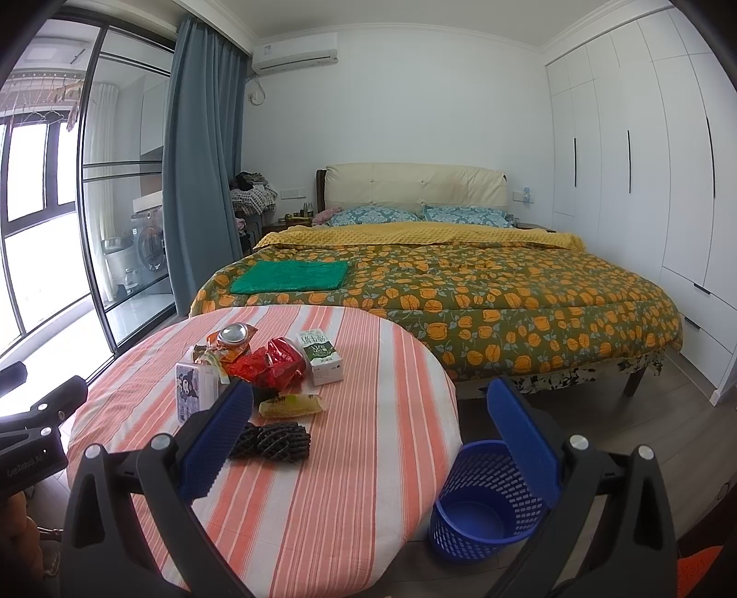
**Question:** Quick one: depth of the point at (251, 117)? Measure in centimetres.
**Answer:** Around 225.0 centimetres

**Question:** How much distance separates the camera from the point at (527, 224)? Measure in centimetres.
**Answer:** Around 233.7 centimetres

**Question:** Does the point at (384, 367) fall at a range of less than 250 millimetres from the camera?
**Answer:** No

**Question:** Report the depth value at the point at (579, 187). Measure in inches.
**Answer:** Around 74.0 inches

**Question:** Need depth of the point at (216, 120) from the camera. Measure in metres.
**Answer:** Around 1.630 metres

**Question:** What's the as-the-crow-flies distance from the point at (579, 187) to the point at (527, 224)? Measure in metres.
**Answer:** Around 0.669 metres

